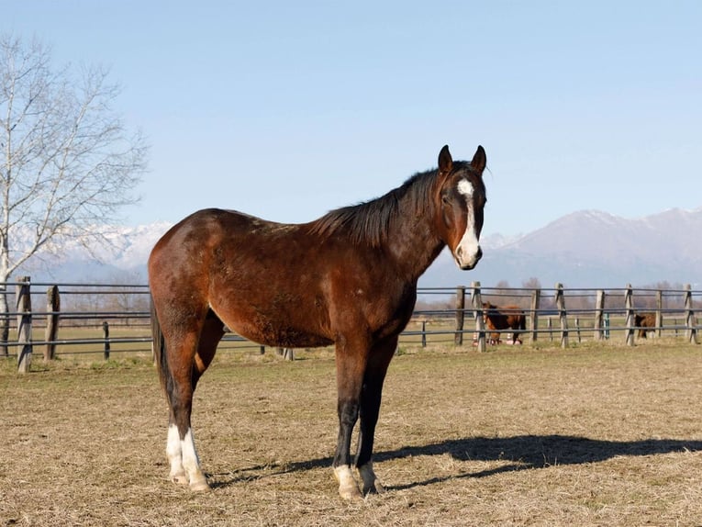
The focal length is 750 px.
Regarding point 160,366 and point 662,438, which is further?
point 662,438

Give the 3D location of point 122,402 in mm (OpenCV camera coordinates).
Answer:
(-2954, 1798, 9666)

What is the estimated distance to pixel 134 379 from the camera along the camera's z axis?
1245 centimetres

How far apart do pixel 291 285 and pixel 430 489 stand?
5.58 ft

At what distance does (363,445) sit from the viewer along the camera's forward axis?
5.28 metres

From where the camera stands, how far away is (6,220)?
1994cm

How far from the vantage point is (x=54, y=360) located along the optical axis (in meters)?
14.7

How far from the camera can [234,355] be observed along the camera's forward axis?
16001 mm

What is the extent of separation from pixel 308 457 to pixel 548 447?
211 centimetres

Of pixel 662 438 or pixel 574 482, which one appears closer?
pixel 574 482

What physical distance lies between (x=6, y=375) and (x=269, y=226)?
9132mm

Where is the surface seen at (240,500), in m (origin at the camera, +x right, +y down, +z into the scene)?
(-0.71, 1.53, 4.81)

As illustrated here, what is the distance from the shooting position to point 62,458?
6.10 meters

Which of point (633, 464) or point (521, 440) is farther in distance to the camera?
point (521, 440)

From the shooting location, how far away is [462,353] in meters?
17.6

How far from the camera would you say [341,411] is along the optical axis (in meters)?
5.08

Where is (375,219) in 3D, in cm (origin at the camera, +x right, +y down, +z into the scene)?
(18, -31, 536)

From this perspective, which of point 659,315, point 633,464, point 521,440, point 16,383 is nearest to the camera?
point 633,464

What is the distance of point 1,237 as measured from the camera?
65.3ft

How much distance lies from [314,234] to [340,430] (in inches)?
55.6

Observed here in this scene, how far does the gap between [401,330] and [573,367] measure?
972 cm

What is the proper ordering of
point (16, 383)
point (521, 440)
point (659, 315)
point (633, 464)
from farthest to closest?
point (659, 315), point (16, 383), point (521, 440), point (633, 464)

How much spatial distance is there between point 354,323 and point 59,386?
785 centimetres
